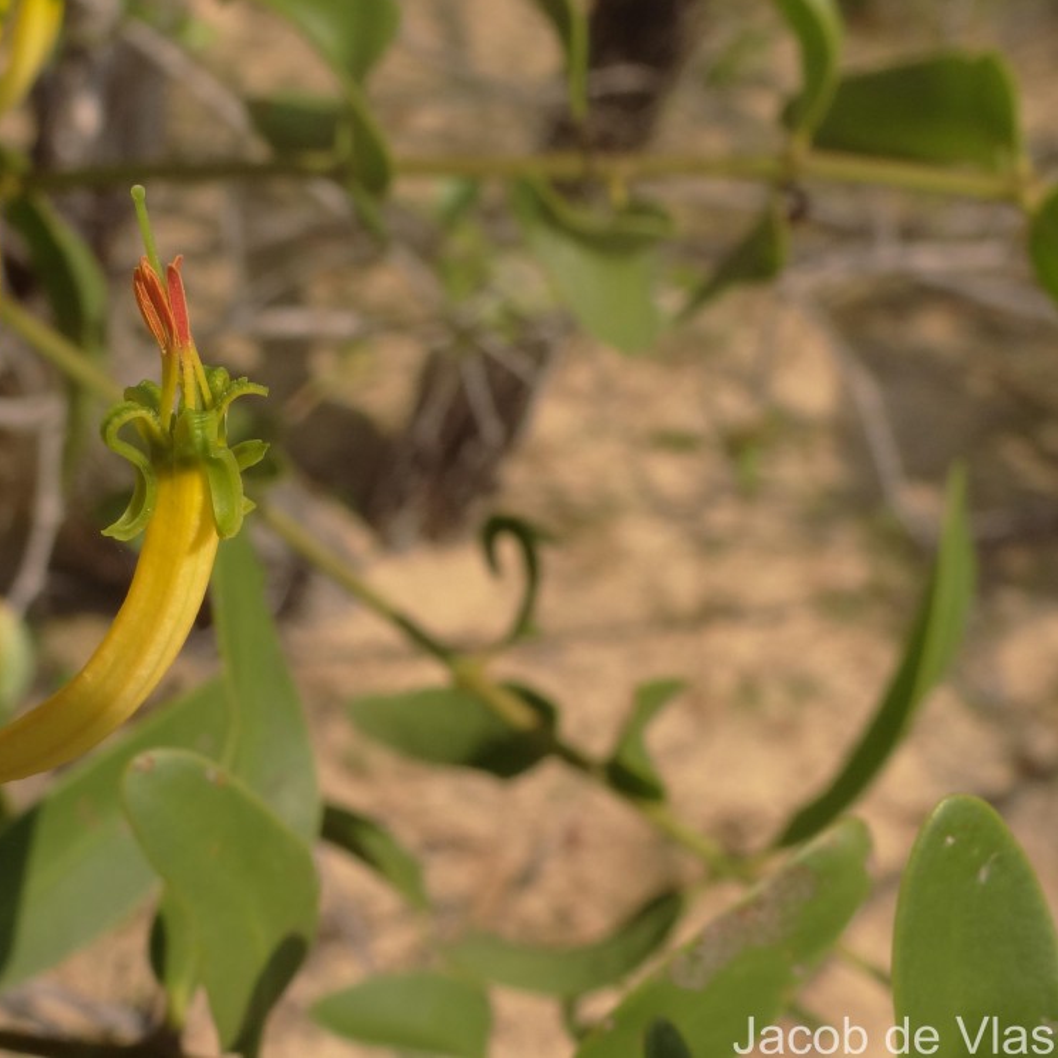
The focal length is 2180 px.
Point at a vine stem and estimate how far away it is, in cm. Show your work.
Pixel: (582, 168)
Edges: (36, 174), (1026, 174)
Size in pixels = 1026 − 36 = 990 px
Actual size ≈ 8.3 cm
Depth = focal length × actual size / size in pixels = 2180 × 8.3 / 990 = 18.3 cm
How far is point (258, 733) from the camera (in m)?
0.14
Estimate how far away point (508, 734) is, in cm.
17.8
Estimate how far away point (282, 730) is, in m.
0.14
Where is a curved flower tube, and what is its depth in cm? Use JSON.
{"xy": [97, 684], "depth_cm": 9.5}
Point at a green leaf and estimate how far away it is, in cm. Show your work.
Pixel: (912, 667)
Edges: (805, 838), (963, 469)
Size in pixels = √((963 − 805)² + (838 − 469)²) = 401 px
Actual size ≈ 3.0 cm
Depth = focal length × actual size / size in pixels = 2180 × 3.0 / 401 = 16.3 cm
